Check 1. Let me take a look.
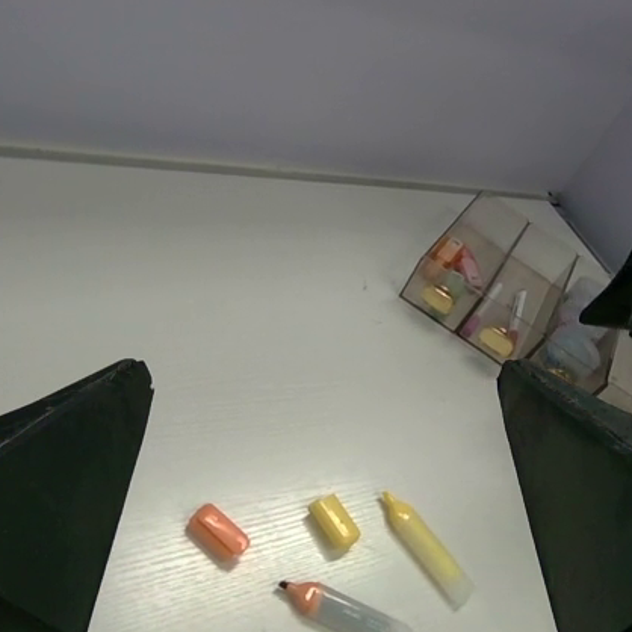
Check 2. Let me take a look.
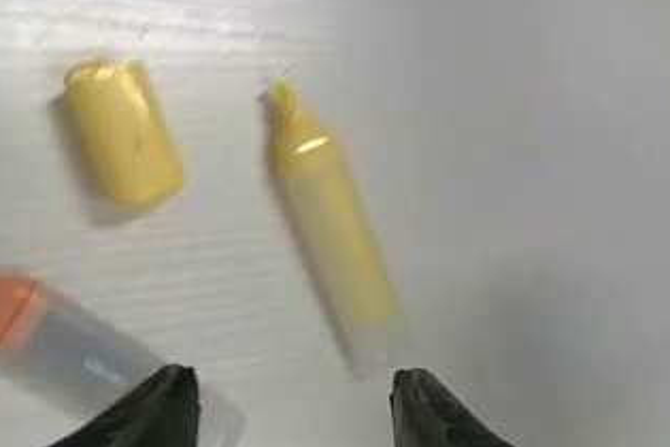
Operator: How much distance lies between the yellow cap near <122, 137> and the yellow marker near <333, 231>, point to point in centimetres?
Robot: 7.6 cm
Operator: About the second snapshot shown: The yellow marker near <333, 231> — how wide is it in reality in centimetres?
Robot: 2.6 cm
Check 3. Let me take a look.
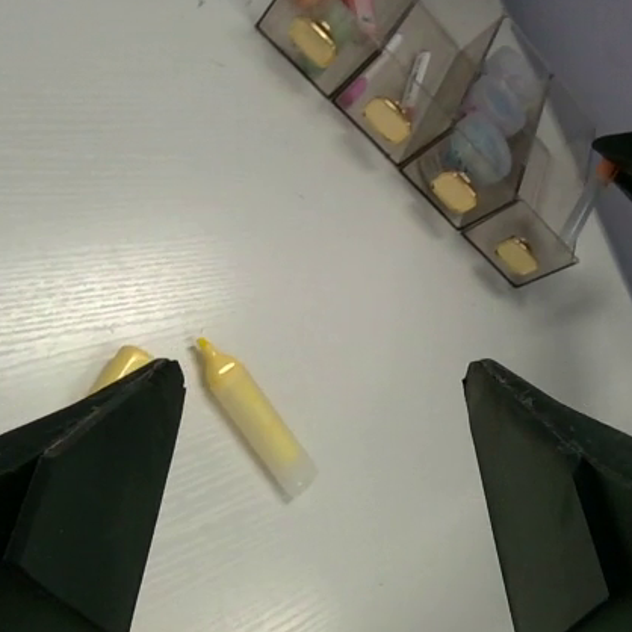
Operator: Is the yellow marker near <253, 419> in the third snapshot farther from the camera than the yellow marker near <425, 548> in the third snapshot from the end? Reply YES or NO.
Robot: NO
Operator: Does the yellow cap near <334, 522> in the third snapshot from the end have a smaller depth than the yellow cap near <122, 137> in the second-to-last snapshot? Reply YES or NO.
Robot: NO
